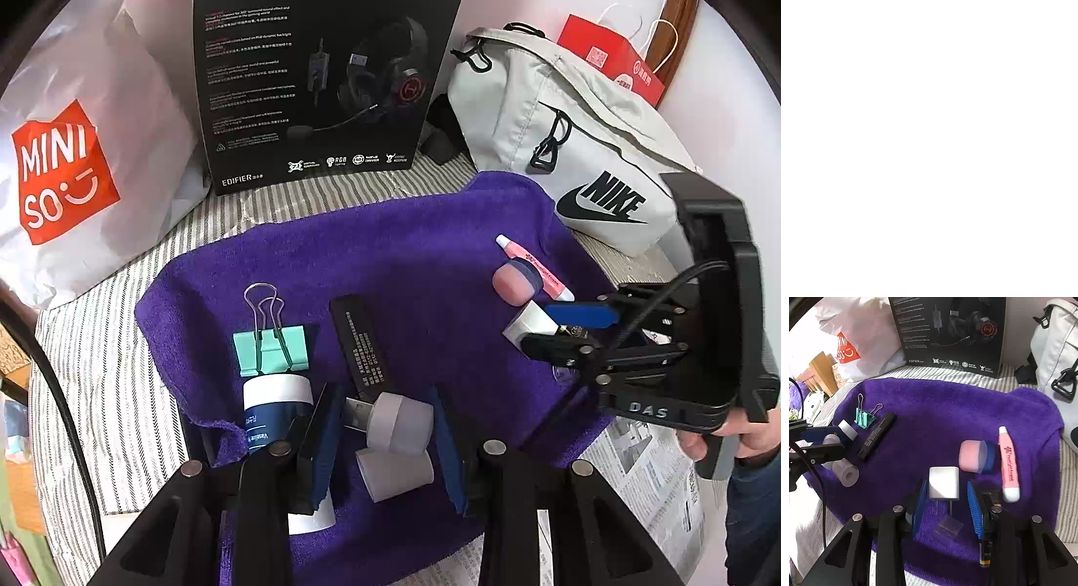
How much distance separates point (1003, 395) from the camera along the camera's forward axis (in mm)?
146

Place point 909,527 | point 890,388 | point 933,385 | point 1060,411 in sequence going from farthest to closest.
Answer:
point 890,388 → point 933,385 → point 1060,411 → point 909,527

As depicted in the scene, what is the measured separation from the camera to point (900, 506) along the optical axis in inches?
3.11

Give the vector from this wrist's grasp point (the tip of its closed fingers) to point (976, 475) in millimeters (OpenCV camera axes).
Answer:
(30, -7, 8)

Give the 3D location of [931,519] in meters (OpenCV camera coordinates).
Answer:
(-0.004, 0.077, 0.120)

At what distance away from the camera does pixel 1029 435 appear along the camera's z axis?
0.446 feet

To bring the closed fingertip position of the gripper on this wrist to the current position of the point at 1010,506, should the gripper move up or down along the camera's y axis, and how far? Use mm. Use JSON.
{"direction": "down", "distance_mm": 22}

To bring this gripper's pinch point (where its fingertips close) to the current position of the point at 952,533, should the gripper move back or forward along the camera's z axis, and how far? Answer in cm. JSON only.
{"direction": "back", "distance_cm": 1.8}

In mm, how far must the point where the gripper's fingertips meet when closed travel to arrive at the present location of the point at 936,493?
22

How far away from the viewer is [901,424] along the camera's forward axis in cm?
18.9

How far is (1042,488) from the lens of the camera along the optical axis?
9.8 cm

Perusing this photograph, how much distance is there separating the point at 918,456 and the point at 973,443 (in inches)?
2.57

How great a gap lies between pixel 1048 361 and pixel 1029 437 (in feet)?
0.351

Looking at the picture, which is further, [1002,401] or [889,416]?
[889,416]

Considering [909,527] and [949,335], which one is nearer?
[909,527]

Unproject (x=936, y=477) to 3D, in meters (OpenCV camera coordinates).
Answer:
(0.003, 0.031, 0.115)

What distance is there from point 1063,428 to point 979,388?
0.120 metres

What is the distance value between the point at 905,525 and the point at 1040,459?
14.8cm

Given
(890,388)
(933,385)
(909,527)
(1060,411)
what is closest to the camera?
(909,527)

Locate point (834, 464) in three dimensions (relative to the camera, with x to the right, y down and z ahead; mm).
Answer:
(-134, 27, 145)

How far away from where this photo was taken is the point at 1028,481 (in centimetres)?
11.6

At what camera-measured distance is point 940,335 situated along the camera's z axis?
193 millimetres

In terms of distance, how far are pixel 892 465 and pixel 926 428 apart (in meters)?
0.064

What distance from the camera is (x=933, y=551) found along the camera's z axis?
101mm

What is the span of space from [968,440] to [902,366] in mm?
276

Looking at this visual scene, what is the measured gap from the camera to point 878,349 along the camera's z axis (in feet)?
0.761

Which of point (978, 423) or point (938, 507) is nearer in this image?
point (938, 507)
